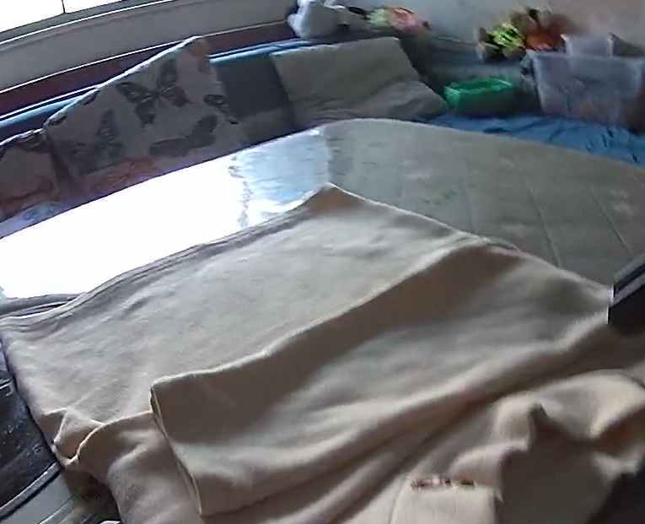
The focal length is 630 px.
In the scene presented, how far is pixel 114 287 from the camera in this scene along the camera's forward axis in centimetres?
40.8

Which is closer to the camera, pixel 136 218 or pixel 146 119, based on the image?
pixel 136 218

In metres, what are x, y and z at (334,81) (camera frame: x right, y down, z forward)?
(0.042, -0.681, 2.284)

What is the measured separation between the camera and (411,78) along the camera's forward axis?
2.418 meters

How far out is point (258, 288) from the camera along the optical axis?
1.217 ft

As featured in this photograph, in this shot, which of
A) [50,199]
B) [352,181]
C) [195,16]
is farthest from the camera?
[195,16]

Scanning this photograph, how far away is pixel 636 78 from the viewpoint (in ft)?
5.923

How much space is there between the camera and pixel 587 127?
1916 millimetres

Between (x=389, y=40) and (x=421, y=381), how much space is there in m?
2.376

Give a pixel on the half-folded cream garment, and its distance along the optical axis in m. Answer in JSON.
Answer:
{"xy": [325, 392], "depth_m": 0.251}

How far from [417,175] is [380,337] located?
310 mm

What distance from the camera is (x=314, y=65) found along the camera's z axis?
2268 mm

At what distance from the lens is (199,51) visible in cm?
201.1

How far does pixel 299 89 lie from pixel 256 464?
2164 mm

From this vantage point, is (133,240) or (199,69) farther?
(199,69)

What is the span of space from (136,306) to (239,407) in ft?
0.534

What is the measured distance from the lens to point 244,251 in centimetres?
42.8

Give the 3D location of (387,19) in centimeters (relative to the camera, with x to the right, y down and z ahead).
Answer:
(28.0, -108.9, 263.9)
